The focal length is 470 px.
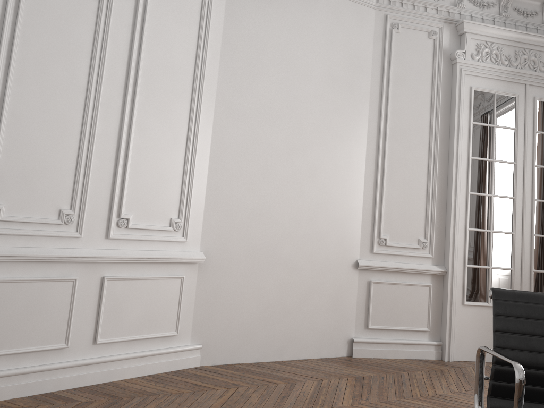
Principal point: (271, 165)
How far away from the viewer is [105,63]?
118 inches

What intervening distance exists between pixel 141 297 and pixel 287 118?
1783mm

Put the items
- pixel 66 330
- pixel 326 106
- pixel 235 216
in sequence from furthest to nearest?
1. pixel 326 106
2. pixel 235 216
3. pixel 66 330

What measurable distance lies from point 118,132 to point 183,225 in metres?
0.80

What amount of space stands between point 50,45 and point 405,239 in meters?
3.22

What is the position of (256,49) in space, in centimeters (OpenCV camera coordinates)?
(-13, -94, 379)

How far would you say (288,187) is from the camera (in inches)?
151

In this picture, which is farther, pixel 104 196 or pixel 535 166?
pixel 535 166

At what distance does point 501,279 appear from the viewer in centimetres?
434

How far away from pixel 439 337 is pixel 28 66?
3.89 m

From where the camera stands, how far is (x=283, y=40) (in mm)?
3916

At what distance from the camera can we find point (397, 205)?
4.25 metres

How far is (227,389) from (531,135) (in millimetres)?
3646

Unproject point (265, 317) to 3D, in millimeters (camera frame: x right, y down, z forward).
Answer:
(-48, 1189, 3671)

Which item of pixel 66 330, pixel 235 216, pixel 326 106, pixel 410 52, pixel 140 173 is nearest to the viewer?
pixel 66 330

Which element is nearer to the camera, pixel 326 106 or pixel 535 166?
pixel 326 106

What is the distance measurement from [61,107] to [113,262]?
1022 millimetres

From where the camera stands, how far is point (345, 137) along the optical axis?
4141 millimetres

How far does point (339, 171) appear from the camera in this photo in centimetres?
409

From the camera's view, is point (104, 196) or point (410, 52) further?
point (410, 52)

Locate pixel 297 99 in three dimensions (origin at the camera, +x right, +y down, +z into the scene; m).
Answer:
(0.22, -0.56, 3.94)

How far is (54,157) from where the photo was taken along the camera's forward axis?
9.11 ft

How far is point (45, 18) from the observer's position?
109 inches
